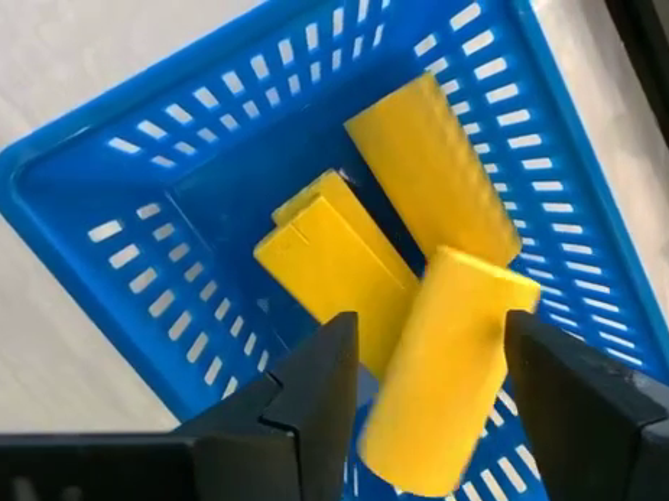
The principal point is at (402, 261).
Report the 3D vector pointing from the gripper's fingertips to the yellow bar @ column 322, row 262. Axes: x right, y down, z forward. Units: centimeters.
(-3.1, -1.7, 1.5)
